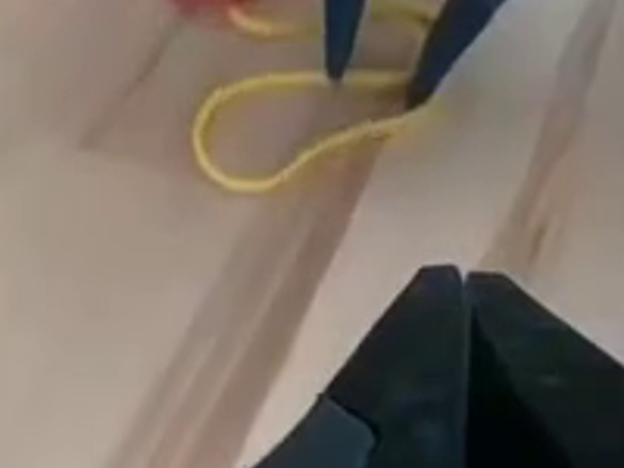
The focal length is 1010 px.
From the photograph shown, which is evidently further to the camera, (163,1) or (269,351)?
(163,1)

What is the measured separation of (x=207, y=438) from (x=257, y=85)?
0.105 metres

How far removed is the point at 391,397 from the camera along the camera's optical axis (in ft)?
0.247

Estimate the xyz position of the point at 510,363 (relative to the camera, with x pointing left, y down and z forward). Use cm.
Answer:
(-1.6, 1.1, 8.4)

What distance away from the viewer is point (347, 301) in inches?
9.67

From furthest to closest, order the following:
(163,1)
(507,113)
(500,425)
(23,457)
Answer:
(163,1), (507,113), (23,457), (500,425)

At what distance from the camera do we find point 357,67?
29.0 centimetres

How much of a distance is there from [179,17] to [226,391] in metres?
0.123

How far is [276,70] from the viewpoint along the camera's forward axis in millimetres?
289

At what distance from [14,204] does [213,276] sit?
57mm

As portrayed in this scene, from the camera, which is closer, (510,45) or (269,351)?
(269,351)

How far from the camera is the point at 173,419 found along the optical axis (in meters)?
0.229

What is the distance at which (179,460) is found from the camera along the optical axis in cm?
22.4

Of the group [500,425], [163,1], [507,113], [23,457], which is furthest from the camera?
[163,1]

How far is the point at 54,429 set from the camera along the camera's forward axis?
22.9 centimetres

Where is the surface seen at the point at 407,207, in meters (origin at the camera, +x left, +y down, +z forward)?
(-0.025, -0.007, 0.261)

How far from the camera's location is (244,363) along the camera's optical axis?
9.33 inches

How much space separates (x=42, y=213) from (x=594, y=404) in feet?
0.683

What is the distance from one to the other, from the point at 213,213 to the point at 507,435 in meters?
0.182

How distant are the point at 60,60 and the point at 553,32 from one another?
0.145 metres

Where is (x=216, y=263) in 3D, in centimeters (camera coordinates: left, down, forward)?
(2.3, 0.7, 25.3)

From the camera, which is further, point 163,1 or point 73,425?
point 163,1

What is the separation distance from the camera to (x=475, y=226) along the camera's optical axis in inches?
10.14
